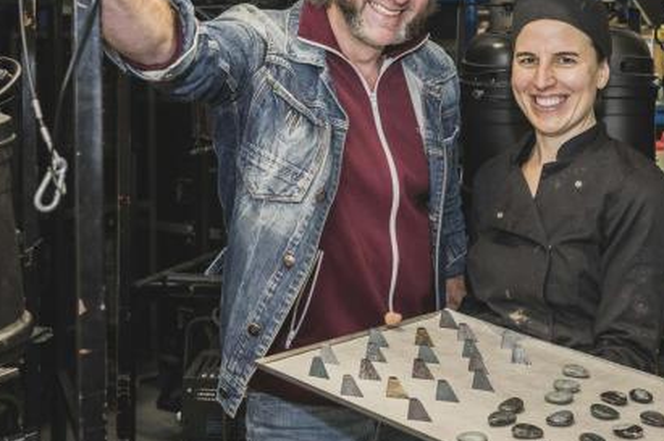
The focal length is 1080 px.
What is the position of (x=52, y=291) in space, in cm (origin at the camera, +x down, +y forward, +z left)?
(28, 432, 112)

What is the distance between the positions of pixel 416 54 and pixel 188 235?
342cm

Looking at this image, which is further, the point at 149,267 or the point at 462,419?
the point at 149,267

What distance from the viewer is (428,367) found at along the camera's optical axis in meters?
1.83

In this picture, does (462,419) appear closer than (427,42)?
Yes

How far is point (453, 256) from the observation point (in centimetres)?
236

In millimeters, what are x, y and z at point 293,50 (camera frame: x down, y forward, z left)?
(-308, 1957, 70)

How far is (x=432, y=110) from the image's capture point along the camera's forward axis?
2.17m

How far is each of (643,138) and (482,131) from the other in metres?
0.36

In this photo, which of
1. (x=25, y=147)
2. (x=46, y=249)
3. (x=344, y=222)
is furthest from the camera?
(x=46, y=249)

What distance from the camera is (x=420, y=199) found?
83.3 inches

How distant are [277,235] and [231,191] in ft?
0.60

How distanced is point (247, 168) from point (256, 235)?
0.12 meters

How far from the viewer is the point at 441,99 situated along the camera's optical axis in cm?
223

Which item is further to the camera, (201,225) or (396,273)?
(201,225)

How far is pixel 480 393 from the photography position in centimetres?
177

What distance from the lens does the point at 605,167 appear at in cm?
207

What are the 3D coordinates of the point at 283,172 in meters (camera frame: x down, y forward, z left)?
(-0.09, 1.93, 0.09)

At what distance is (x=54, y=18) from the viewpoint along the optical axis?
4.01 metres

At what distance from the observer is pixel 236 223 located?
1989 mm

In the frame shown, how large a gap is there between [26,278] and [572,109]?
1.52 m

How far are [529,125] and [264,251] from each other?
81 cm

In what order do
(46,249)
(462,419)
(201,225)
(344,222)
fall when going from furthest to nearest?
(201,225) → (46,249) → (344,222) → (462,419)
